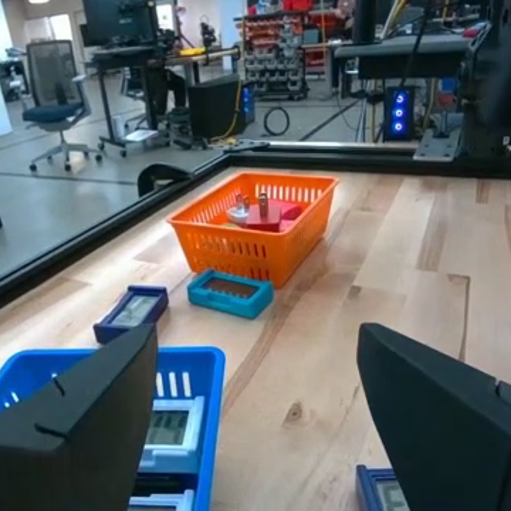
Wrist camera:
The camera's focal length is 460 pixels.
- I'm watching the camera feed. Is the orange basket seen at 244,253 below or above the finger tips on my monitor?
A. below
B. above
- B
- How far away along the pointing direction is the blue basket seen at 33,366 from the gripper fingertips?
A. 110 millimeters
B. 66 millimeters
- A
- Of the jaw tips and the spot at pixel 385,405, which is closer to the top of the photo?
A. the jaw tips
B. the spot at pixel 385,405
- A
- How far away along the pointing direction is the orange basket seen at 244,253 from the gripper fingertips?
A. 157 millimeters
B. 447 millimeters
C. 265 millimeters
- C
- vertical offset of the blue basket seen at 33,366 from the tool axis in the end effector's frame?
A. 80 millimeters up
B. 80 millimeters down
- B
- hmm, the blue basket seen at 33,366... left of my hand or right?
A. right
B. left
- B
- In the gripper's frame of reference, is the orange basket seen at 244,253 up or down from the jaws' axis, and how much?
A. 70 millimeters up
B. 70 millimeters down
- B
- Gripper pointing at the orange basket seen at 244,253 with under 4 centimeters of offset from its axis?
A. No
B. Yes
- A
